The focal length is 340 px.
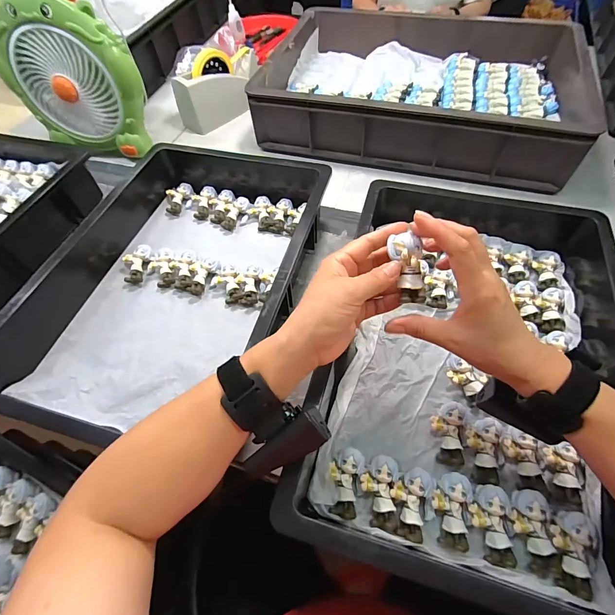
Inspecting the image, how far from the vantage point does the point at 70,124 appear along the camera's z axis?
621mm

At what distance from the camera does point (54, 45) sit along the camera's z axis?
1.705 ft

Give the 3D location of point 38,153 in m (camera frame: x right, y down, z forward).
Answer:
(-0.460, -0.263, 0.583)

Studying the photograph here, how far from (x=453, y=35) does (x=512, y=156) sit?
0.364 metres

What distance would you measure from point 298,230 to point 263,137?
314 millimetres

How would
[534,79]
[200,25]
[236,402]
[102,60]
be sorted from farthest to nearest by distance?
[200,25], [534,79], [102,60], [236,402]

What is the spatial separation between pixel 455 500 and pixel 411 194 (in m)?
0.418

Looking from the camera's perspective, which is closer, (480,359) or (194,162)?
(480,359)

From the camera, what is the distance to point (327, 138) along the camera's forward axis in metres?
0.600

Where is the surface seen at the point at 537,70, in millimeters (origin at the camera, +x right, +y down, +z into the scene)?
(444, -455, 630)

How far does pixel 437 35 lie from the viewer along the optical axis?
68.5 cm

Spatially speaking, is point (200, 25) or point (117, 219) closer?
point (117, 219)

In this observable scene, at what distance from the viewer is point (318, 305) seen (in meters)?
0.251

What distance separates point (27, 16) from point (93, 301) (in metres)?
0.426

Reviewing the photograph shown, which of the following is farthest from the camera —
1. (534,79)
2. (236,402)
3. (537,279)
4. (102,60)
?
(534,79)

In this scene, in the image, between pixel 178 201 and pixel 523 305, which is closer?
pixel 523 305

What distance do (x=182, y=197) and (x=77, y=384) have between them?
321mm

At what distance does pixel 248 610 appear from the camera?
40.4cm

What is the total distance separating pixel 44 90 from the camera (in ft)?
1.928

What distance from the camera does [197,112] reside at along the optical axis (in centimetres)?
66.0

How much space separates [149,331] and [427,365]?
0.357 metres

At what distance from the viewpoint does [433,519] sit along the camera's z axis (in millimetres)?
329

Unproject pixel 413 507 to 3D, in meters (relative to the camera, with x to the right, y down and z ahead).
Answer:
(0.099, 0.186, 0.318)
